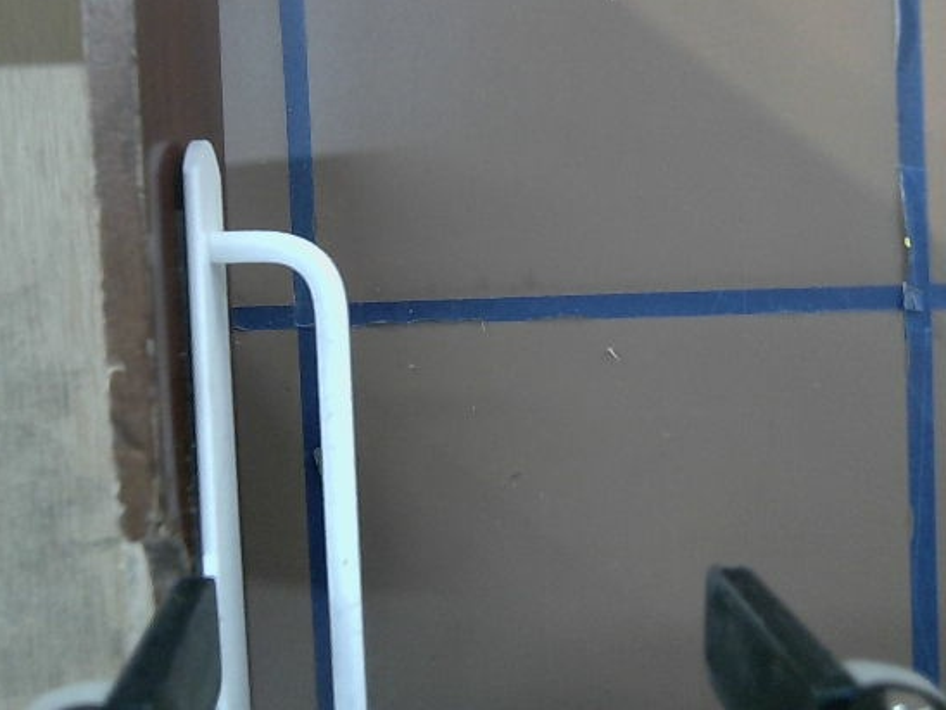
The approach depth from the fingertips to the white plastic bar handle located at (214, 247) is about 0.023 m.
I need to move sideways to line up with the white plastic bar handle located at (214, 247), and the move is 0.052 m to the left.
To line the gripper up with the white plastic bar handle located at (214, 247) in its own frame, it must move 0.067 m up.
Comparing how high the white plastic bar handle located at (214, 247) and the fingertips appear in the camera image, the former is higher.
